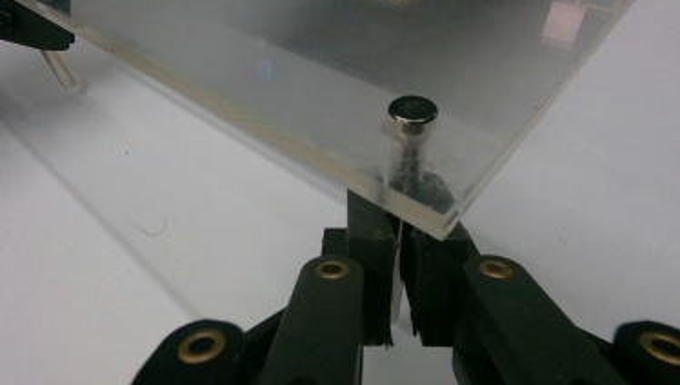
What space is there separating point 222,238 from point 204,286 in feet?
0.061

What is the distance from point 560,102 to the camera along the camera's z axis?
0.156m

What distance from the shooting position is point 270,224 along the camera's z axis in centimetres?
14.9

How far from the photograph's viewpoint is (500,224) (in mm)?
132

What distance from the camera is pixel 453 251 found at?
0.237ft

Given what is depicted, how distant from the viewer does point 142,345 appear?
5.17 inches

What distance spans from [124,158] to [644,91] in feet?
0.740

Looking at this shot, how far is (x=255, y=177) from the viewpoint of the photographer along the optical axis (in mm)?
165

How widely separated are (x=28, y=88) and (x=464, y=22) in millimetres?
248

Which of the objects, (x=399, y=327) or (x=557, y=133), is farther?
(x=557, y=133)

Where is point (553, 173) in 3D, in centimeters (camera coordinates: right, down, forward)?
(7.7, -0.7, 13.9)

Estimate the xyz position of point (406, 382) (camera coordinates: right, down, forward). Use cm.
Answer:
(1.9, 5.3, 11.1)

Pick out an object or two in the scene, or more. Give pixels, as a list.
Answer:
- sheet (335, 55)

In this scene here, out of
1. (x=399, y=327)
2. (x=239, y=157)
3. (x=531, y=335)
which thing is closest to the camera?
(x=531, y=335)

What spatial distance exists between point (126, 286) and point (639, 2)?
25.8cm

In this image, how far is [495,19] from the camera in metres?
0.170

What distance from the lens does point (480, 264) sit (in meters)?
0.069

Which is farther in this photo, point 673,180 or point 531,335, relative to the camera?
point 673,180
